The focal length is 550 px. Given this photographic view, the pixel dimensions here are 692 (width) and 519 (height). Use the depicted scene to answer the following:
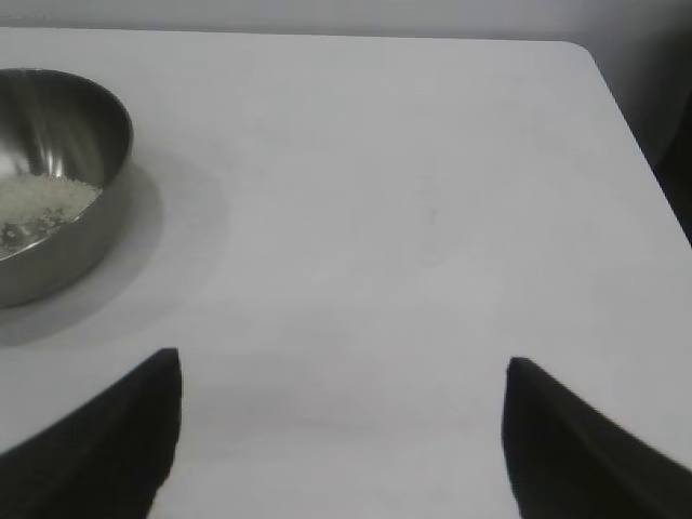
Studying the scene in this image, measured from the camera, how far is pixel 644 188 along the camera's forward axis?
0.495m

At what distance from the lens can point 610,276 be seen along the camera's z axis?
428mm

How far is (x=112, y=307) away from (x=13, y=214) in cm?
13.3

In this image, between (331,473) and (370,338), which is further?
(370,338)

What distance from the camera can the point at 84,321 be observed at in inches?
15.51

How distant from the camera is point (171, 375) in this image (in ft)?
0.367

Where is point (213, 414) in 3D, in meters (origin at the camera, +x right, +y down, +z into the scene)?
(-0.085, 0.105, 0.350)

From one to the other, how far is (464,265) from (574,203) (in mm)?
126

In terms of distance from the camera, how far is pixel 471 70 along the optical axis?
24.42 inches

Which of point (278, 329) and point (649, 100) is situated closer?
point (278, 329)

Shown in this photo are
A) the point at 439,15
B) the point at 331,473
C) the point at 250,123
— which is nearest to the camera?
the point at 331,473

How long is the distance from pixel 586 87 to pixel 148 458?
61.6 centimetres

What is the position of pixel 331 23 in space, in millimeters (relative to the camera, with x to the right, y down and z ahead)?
(-23, -286, 710)

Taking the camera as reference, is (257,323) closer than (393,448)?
No

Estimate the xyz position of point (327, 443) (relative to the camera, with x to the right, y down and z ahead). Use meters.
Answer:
(-0.014, 0.119, 0.339)

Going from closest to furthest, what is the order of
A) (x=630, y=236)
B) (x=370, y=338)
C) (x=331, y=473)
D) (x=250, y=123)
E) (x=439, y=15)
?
(x=331, y=473), (x=370, y=338), (x=630, y=236), (x=250, y=123), (x=439, y=15)

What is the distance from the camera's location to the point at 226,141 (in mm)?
532

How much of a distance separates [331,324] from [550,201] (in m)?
0.227

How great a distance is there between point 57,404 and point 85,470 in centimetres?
31.8

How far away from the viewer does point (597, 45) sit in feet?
2.317

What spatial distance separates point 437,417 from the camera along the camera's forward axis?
35.0cm

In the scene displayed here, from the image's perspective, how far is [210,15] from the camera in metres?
0.717

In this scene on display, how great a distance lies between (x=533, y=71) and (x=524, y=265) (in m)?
0.288
